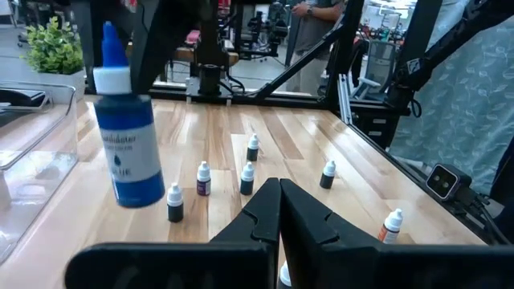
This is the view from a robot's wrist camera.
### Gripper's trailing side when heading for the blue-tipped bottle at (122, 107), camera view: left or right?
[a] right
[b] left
a

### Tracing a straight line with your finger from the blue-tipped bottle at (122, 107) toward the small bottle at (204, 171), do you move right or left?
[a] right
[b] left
a

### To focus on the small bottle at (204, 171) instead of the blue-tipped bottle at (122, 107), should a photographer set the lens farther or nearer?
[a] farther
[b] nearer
a

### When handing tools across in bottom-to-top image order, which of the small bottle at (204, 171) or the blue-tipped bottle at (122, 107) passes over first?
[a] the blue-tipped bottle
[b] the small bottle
b

